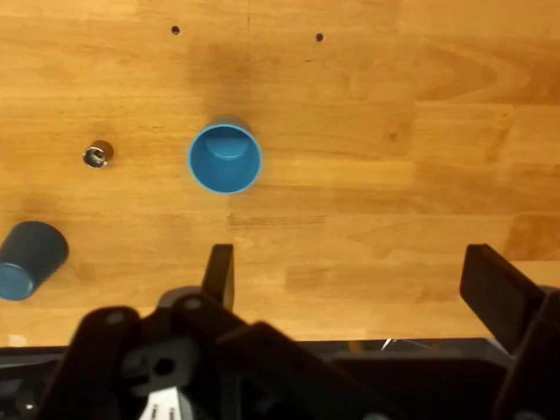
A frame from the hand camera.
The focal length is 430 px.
Question: How far into the scene is point [85, 242], counting from the camera in inches?
Answer: 22.3

Question: what depth is point [199, 151] at
Use inches.
Answer: 18.8

Question: Point [101, 21] or point [340, 237], which one's closer?
Answer: point [101, 21]

Question: Has point [515, 65] got more than 8 inches of space between it and the camera?
Answer: Yes

Question: From the viewpoint of this shot, is point [80, 221] under 30 inches away?
Answer: Yes

Question: How far from the camera would you say point [555, 65] is in inches?
Answer: 19.7

